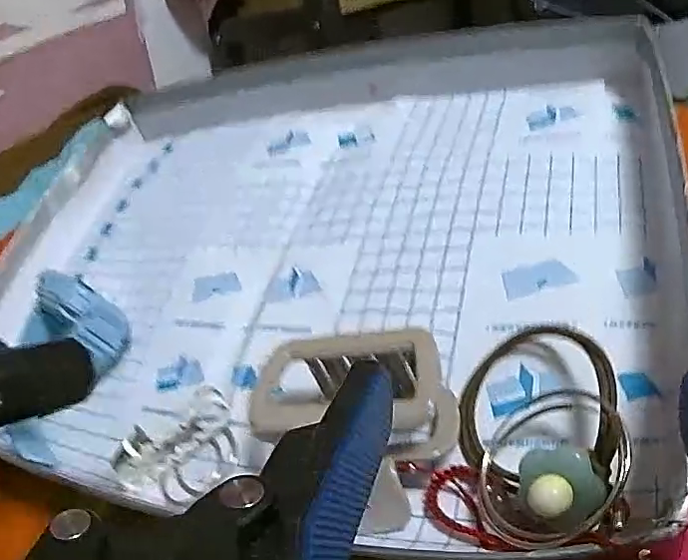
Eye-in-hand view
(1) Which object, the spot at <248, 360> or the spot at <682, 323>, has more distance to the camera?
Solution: spot at <248, 360>
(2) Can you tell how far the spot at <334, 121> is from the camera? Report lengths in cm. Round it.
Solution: 33
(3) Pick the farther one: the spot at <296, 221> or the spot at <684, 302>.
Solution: spot at <296, 221>
